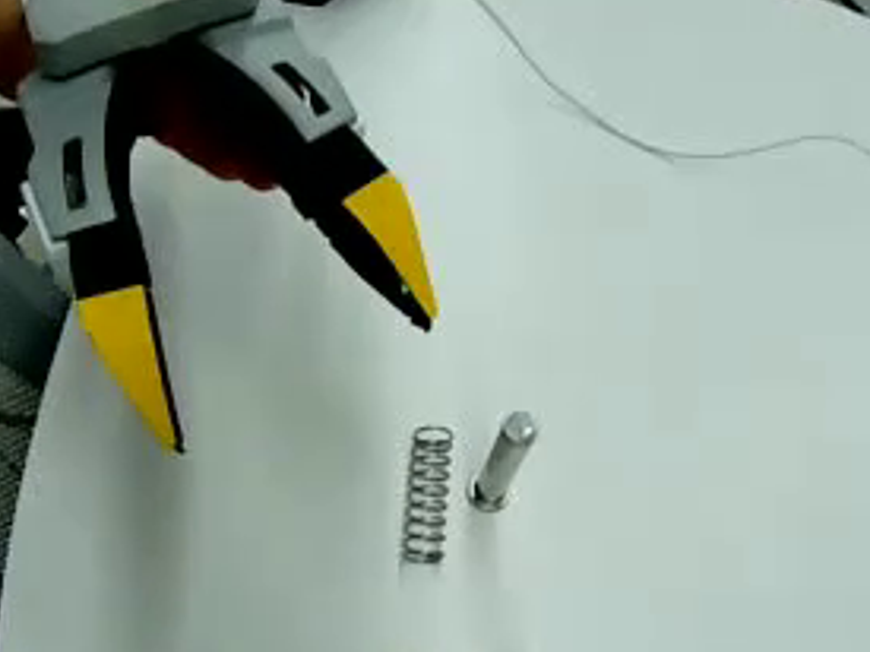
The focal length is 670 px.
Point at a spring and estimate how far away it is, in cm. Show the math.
Pixel: (428, 473)
Edge pixels: (421, 565), (432, 429)
Apparent size = sqrt((432 - 421)**2 + (565 - 429)**2) = 136 px
Physical size ~ 5.4 cm
Depth = focal length * physical size / apparent size = 670 * 5.4 / 136 = 26.6 cm
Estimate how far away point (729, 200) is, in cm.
36.7
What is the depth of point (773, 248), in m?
0.352
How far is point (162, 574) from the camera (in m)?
0.227
